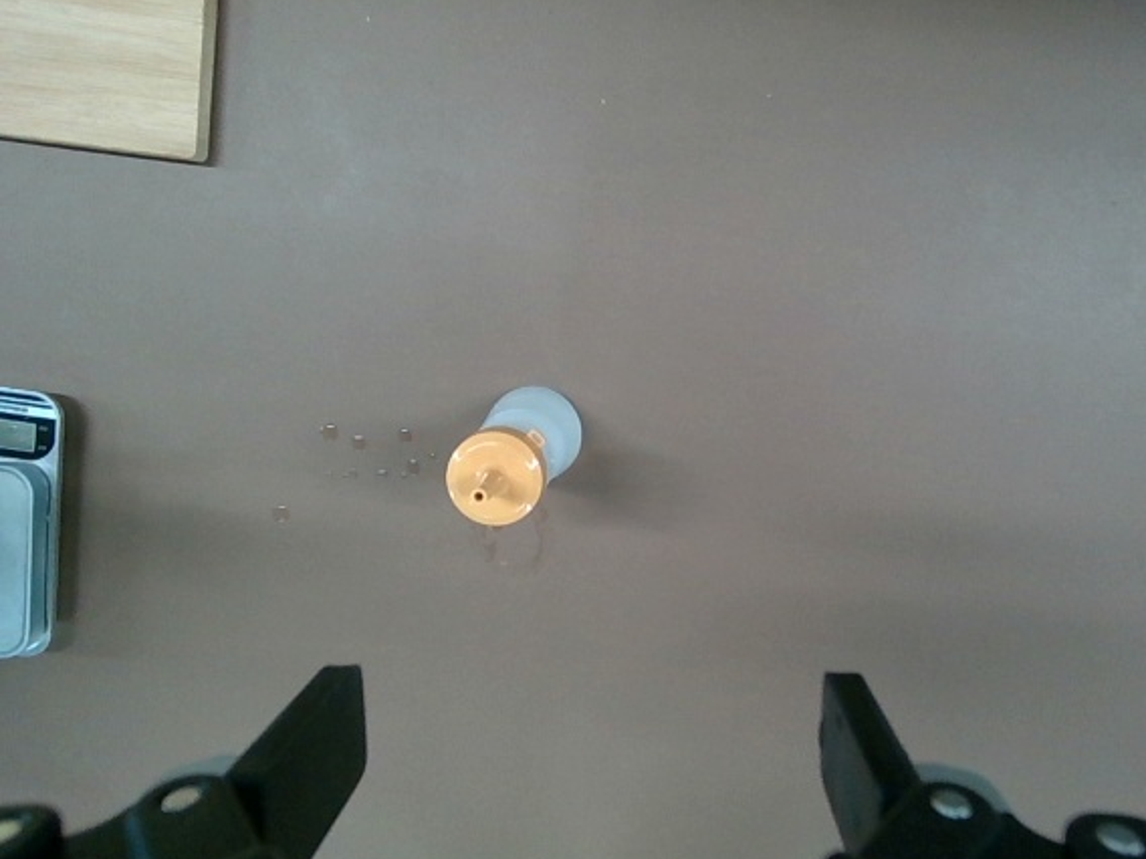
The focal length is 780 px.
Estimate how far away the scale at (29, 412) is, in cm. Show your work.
Real size ≈ 19.7 cm
Edges: (32, 392), (32, 654)
Apparent size = 654 − 392 = 262 px
Depth = focal length × real size ÷ apparent size = 780 × 19.7 ÷ 262 = 58.6 cm
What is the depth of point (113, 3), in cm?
53.5
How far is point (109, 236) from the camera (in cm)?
57.0
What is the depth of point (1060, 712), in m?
0.61
